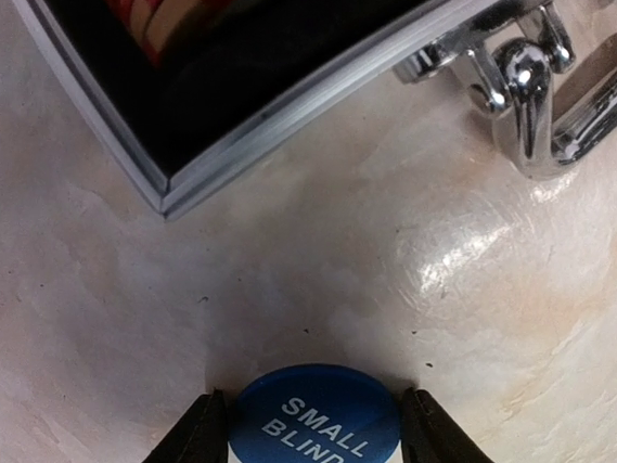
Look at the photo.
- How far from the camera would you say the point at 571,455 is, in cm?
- 10.9 cm
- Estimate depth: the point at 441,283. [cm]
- 8.6 cm
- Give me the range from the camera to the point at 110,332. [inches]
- 3.5 in
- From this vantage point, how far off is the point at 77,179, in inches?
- 3.1 in
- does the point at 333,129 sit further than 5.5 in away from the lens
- no
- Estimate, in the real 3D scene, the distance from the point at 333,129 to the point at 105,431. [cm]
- 11.4 cm
